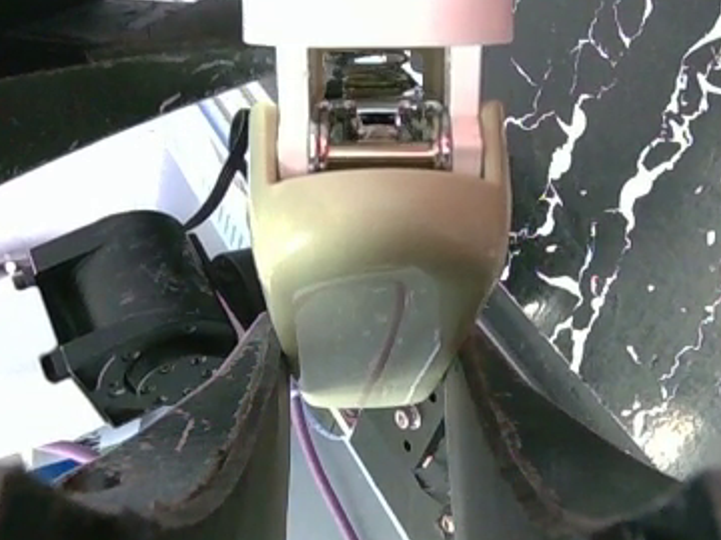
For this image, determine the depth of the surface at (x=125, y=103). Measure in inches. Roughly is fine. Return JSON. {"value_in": 6}
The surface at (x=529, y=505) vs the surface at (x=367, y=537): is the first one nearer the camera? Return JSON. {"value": true}
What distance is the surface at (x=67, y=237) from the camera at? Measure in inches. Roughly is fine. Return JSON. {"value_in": 14}
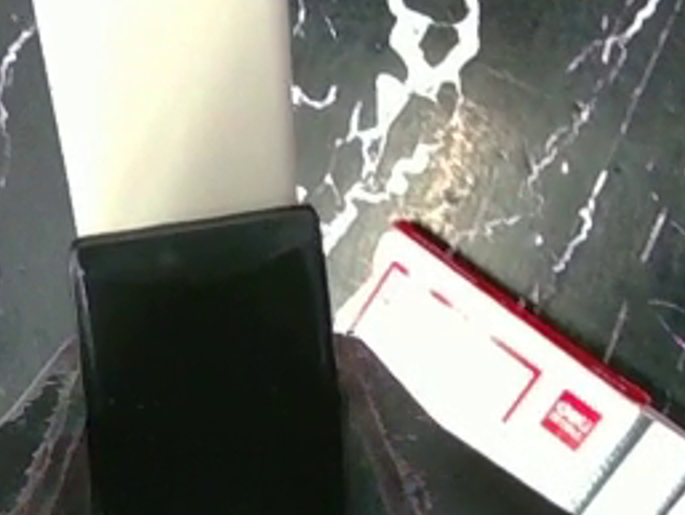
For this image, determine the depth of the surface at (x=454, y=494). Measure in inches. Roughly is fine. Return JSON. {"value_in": 4}
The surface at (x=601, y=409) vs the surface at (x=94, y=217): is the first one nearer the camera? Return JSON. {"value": false}
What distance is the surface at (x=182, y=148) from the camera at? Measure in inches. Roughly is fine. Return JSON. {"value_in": 4}
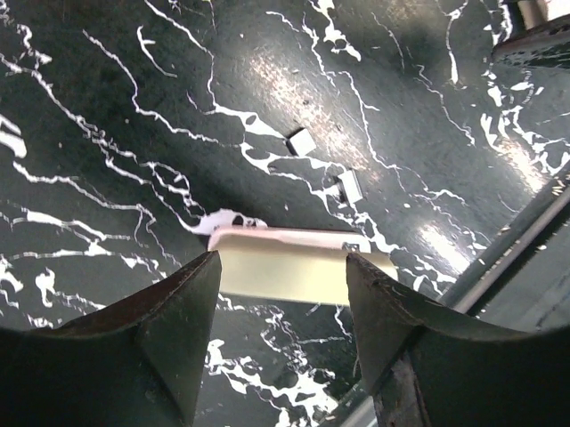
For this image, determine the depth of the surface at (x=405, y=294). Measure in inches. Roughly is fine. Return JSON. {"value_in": 4}
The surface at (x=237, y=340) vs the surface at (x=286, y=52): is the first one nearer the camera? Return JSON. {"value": false}
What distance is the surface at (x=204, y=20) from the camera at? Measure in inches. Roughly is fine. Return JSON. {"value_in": 7}
